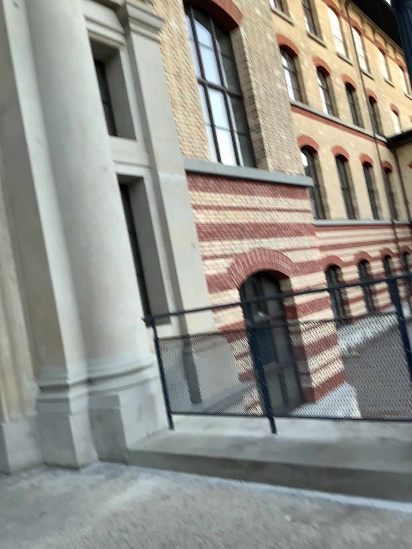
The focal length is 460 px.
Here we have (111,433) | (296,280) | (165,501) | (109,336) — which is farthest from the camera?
(109,336)

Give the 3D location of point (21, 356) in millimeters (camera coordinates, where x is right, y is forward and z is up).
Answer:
(-1754, 4359, -837)

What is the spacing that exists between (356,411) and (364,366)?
1.05 feet

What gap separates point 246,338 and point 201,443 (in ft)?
2.77

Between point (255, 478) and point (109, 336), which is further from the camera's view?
point (109, 336)

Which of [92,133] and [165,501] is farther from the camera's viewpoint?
[92,133]

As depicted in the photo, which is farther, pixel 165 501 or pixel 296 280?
pixel 296 280

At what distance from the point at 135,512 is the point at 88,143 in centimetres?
315

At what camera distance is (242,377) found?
354 cm

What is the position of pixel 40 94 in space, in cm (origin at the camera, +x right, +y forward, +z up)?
(-157, 437, 167)

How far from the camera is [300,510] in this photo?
2.48m

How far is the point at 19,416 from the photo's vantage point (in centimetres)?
430

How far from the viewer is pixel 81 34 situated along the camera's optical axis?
449 centimetres

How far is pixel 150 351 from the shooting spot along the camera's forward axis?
14.0ft

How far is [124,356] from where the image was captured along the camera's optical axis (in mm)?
4199

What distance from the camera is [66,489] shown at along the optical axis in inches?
135

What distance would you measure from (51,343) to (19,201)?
1.40 metres

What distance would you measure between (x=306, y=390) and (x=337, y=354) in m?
0.38

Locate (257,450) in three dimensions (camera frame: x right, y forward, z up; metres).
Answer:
(0.35, 3.03, -1.21)

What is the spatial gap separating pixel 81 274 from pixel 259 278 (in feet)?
5.80

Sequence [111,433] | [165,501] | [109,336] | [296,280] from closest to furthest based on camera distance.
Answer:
[165,501]
[296,280]
[111,433]
[109,336]

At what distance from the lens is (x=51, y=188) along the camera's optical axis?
437cm

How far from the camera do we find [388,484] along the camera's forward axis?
2469mm
